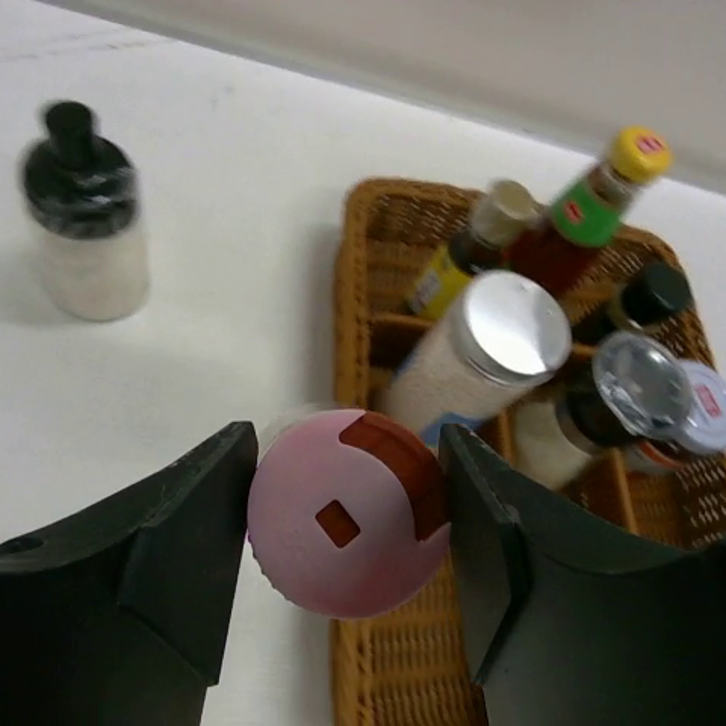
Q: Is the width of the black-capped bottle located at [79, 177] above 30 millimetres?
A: Yes
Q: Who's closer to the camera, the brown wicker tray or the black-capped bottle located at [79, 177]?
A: The black-capped bottle
